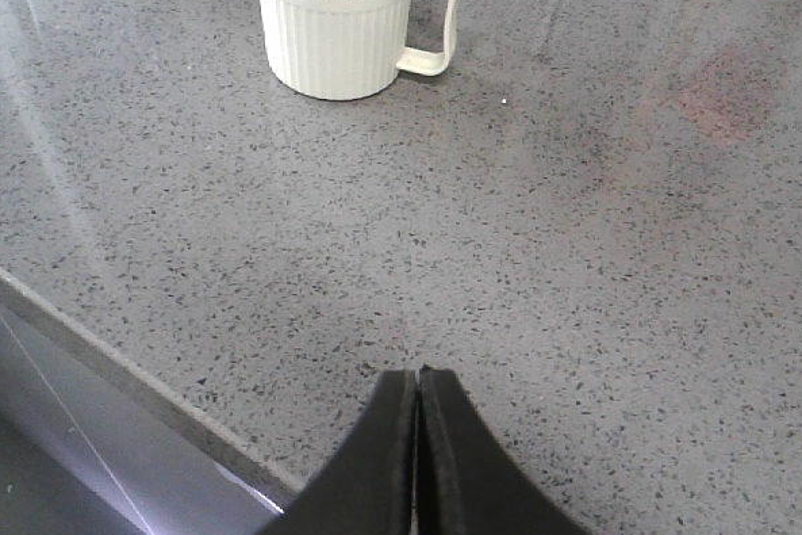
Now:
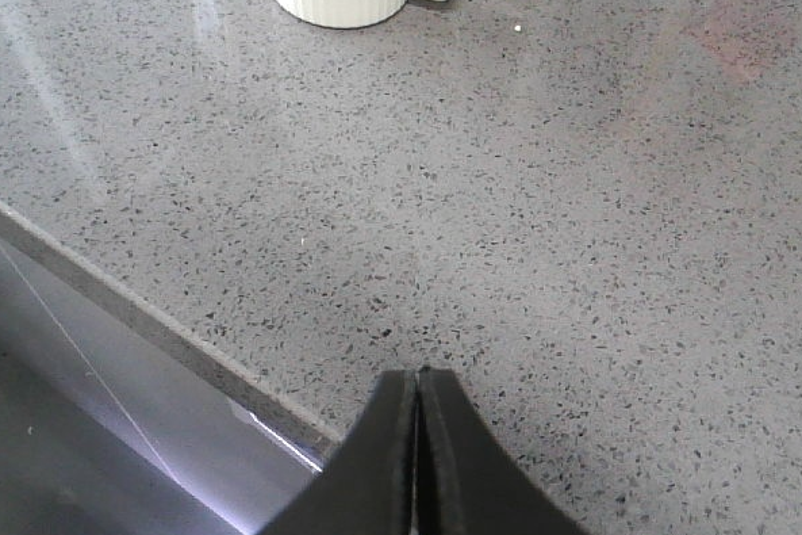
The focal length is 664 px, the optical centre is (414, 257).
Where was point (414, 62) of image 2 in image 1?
[405, 133]
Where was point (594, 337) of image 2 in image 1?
[578, 403]
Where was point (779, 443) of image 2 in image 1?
[759, 510]
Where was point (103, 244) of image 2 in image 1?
[99, 310]
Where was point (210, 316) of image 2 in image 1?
[201, 382]
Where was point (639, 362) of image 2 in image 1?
[622, 428]
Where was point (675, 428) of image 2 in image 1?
[657, 495]
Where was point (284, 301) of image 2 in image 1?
[275, 367]
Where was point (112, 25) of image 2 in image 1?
[116, 96]
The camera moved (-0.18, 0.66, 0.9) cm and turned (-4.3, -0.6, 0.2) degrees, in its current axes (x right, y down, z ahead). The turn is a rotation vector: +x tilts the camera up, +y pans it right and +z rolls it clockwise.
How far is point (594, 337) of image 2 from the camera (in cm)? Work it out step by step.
Same point in image 1: (578, 403)
Lens distortion: small
With the camera's turn undone = (578, 403) rotated by (4.3, 0.6, -0.2) degrees = (584, 351)
Parallax in y = 351 - 337 = 14 px
Pixels from centre = 351 - 257 = 94 px
Depth = (focal length * move down - pixels from centre * move ahead) / parallax = (664 * 0.66 - 94 * 0.9) / 14 = (438.24 - 84.6) / 14 = 353.64 / 14 = 25.3 cm
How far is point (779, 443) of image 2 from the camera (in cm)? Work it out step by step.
Same point in image 1: (759, 510)
Lens distortion: small
With the camera's turn undone = (759, 510) rotated by (4.3, 0.6, -0.2) degrees = (760, 454)
Parallax in x = 760 - 779 = -19 px
Pixels from centre = 760 - 414 = 346 px
Depth = (focal length * move right - pixels from centre * move ahead) / parallax = (664 * (-0.18) - 346 * 0.9) / (-19) = (-119.52 - 311.4) / (-19) = -430.92 / (-19) = 22.7 cm
